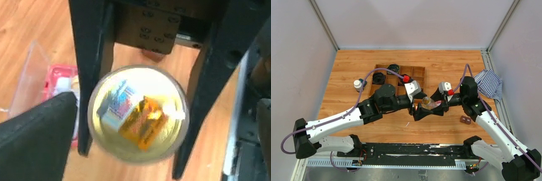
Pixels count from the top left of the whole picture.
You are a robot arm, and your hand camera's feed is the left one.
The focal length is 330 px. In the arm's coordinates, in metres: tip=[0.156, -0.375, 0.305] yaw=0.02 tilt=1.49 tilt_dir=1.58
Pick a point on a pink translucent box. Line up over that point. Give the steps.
Pink translucent box: pixel (50, 88)
Spot straight below the gripper: (161, 102)
Error right in the image ≈ -0.128 m
Error up in the image ≈ 0.154 m
Image right, in the arm's axes = (cos(yaw), sin(yaw)) = (cos(0.02), sin(0.02)) = (1.000, 0.020)
Image up, in the arm's axes = (-sin(yaw), cos(yaw)) = (-0.020, 1.000)
Move = error right × image right + error up × image up = -0.128 × (1.000, 0.020) + 0.154 × (-0.020, 1.000) = (-0.131, 0.151) m
Target = tip + move = (0.156, -0.375) + (-0.131, 0.151) = (0.025, -0.224) m
Length of the move = √((-0.131)² + 0.151²) = 0.200 m
Already lined up (within 0.02 m)? 0.200 ≥ 0.02, so no
